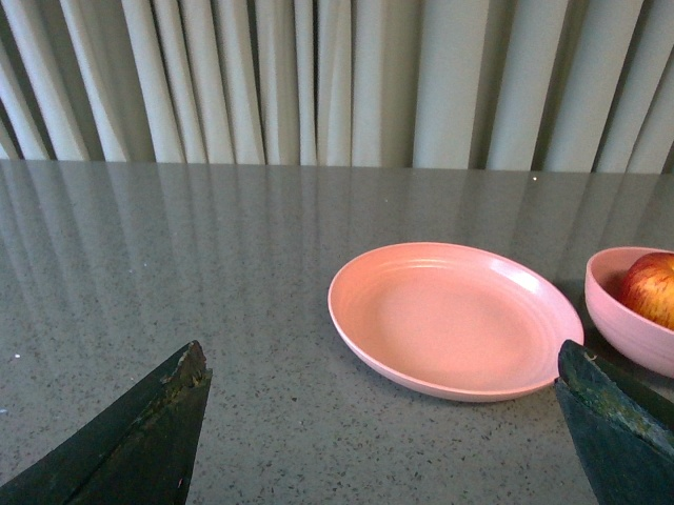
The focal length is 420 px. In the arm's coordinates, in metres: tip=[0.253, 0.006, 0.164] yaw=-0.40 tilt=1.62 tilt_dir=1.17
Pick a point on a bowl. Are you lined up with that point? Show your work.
Bowl: at (621, 320)
Spot straight below the gripper: below the image
Gap right in the image ≈ 0.190 m
Gap up in the image ≈ 0.153 m
Image right, in the arm's axes = (cos(yaw), sin(yaw)) = (cos(-0.40), sin(-0.40)) = (0.921, -0.389)
Image up, in the arm's axes = (-sin(yaw), cos(yaw)) = (0.389, 0.921)
Move = gap right × image right + gap up × image up = 0.190 × (0.921, -0.389) + 0.153 × (0.389, 0.921) = (0.235, 0.067) m
Goal = tip + move = (0.253, 0.006) + (0.235, 0.067) = (0.488, 0.073) m
Distance to move = √(0.235² + 0.067²) = 0.244 m
Lined up (within 0.02 m)? 0.244 ≥ 0.02, so no
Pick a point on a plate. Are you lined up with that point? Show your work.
Plate: at (454, 316)
Spot straight below the gripper: below the image
Gap right in the image ≈ 0.097 m
Gap up in the image ≈ 0.215 m
Image right, in the arm's axes = (cos(yaw), sin(yaw)) = (cos(-0.40), sin(-0.40)) = (0.921, -0.389)
Image up, in the arm's axes = (-sin(yaw), cos(yaw)) = (0.389, 0.921)
Move = gap right × image right + gap up × image up = 0.097 × (0.921, -0.389) + 0.215 × (0.389, 0.921) = (0.173, 0.160) m
Goal = tip + move = (0.253, 0.006) + (0.173, 0.160) = (0.426, 0.166) m
Distance to move = √(0.173² + 0.160²) = 0.236 m
Lined up (within 0.02 m)? 0.236 ≥ 0.02, so no
